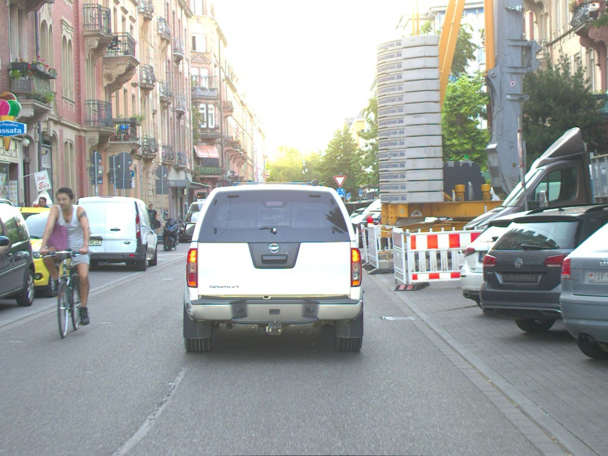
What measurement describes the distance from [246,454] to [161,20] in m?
60.1

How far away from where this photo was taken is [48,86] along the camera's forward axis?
36469 mm

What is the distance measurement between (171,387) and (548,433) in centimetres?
357

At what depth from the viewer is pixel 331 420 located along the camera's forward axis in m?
9.19

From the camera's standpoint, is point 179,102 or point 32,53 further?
point 179,102

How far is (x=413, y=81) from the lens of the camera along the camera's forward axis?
3208cm

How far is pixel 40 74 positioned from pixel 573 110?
19.5m

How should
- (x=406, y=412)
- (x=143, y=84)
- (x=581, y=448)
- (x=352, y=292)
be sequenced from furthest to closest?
1. (x=143, y=84)
2. (x=352, y=292)
3. (x=406, y=412)
4. (x=581, y=448)

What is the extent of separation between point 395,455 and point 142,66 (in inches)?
1902

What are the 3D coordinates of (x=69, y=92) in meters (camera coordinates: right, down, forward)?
(-7.77, -4.45, 43.23)

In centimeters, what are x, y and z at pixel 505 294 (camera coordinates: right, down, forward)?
(223, 73, 1439)

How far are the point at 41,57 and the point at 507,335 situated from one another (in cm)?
2673

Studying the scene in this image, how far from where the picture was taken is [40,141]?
37.4 meters

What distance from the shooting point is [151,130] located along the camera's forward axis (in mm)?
65054

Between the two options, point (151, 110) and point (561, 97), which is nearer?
point (561, 97)

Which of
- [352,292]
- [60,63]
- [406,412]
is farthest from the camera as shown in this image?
[60,63]

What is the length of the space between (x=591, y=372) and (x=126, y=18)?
48560 millimetres

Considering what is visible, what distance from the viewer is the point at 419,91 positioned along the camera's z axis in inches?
1262

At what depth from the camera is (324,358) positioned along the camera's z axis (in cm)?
1315

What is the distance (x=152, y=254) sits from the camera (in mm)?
31300

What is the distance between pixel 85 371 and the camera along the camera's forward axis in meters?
12.0

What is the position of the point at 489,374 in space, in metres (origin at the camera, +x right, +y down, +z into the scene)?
(1.70, 1.33, 11.94)
